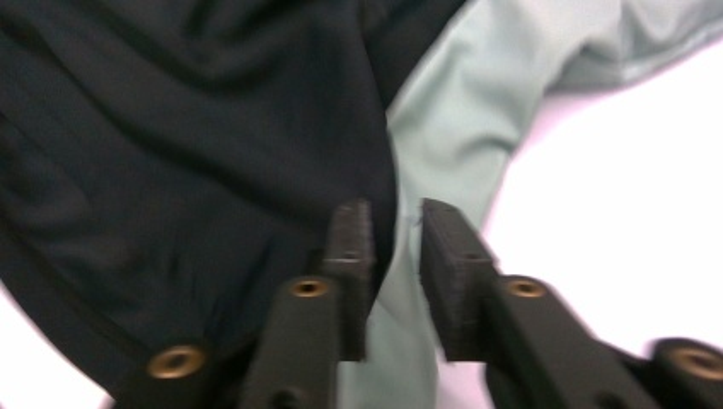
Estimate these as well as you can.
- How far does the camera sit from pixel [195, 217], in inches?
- 5.8 in, roughly.
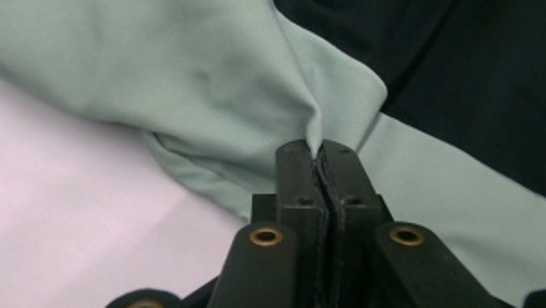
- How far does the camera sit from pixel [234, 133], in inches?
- 4.1 in, roughly.
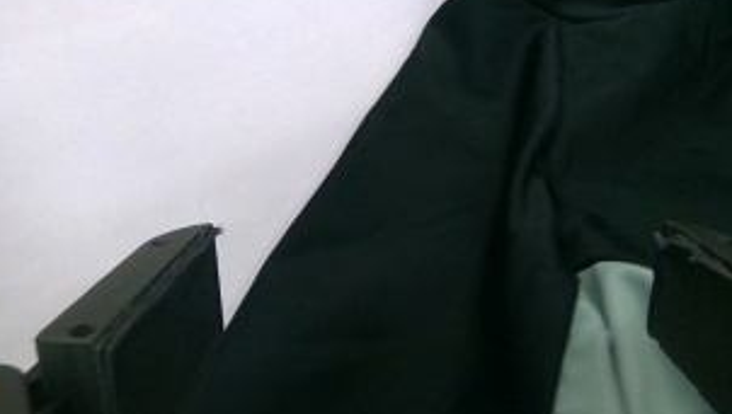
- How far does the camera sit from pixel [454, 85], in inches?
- 7.6 in, roughly.
